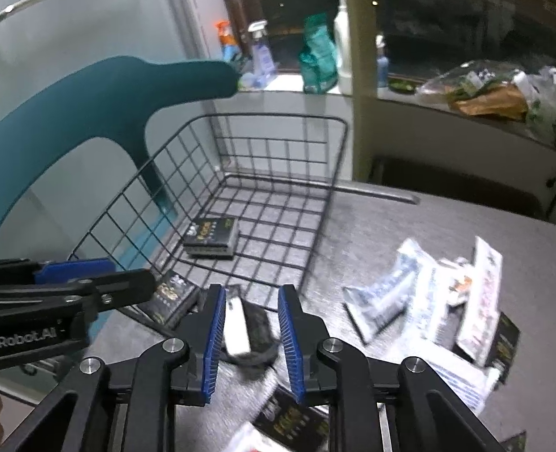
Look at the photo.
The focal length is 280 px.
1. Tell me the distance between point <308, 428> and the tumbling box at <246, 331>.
around 9.8 centimetres
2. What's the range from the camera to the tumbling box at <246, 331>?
around 20.6 centimetres
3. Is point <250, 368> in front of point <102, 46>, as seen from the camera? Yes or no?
yes
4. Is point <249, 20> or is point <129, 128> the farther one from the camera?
point <249, 20>
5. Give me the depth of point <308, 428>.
around 17.4 centimetres
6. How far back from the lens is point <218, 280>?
around 31.6 centimetres
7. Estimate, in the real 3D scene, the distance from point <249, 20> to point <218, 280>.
around 97.7 centimetres
